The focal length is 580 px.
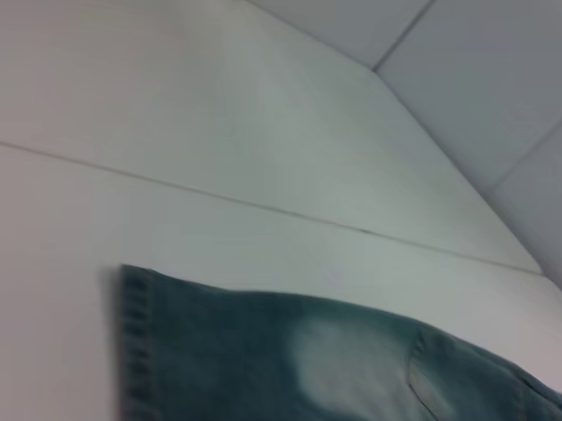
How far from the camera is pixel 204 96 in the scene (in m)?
0.612

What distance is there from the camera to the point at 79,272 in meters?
0.326

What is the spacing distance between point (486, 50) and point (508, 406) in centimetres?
77.3

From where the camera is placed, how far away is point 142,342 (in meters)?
0.312

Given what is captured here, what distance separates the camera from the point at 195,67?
65.6cm

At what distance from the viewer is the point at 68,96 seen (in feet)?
1.489

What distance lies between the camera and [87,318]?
1.002 feet

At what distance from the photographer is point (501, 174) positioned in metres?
1.031

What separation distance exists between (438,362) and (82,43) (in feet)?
1.382

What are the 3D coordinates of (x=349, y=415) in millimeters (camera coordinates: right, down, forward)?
(43, 130, 368)

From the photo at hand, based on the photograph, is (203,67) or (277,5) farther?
(277,5)

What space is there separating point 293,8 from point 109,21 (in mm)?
485

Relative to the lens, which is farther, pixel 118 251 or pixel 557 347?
pixel 557 347

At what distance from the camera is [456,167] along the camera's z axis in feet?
3.564

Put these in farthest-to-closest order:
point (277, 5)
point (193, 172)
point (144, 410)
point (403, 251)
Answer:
point (277, 5), point (403, 251), point (193, 172), point (144, 410)

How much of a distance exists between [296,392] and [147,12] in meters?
0.514

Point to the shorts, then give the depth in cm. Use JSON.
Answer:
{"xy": [330, 371], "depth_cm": 39.0}

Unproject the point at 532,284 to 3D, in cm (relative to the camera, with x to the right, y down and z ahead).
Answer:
(34.0, 10.1, 80.2)
